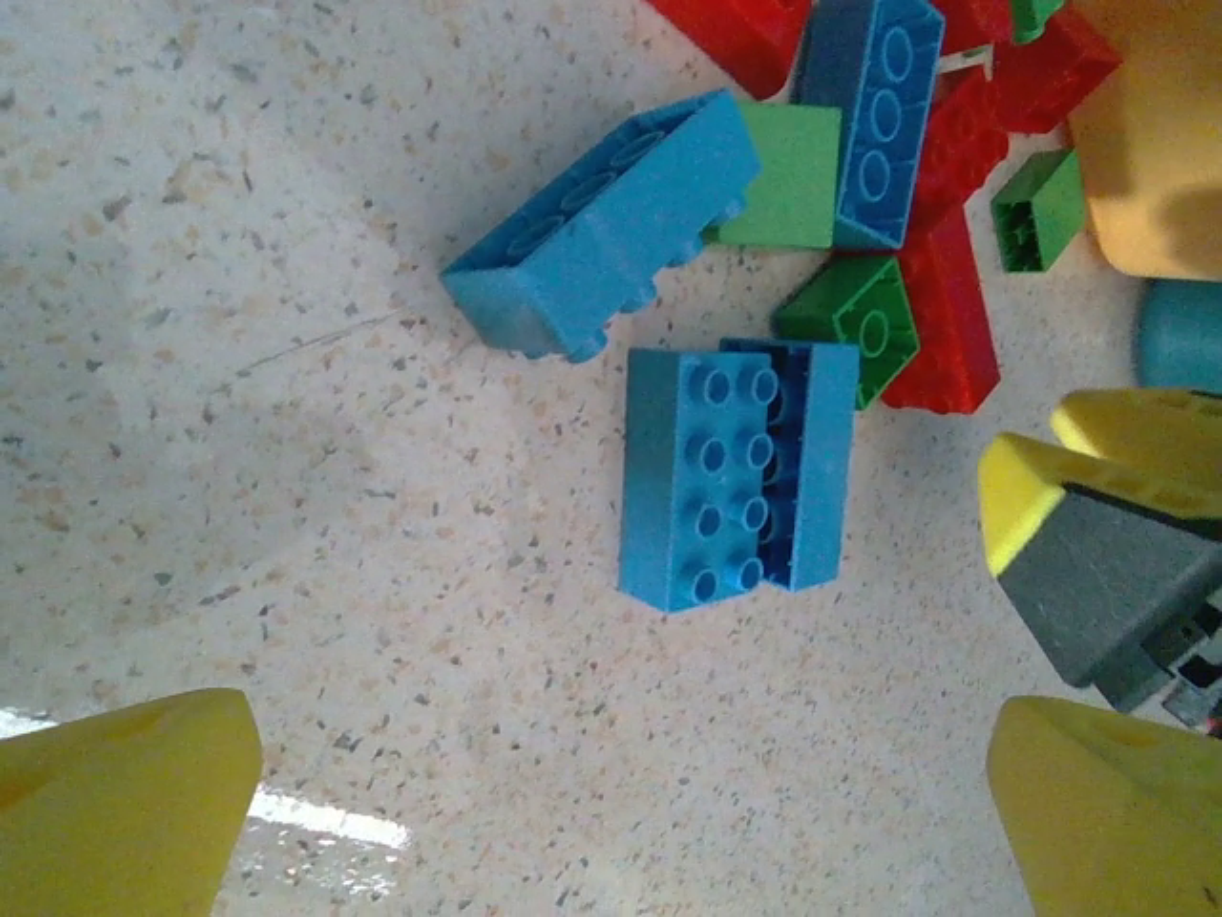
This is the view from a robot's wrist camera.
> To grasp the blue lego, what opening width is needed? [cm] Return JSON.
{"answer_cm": 3.5}
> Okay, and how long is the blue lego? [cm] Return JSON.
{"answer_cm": 6.0}
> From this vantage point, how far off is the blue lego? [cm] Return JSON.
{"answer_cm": 18.4}
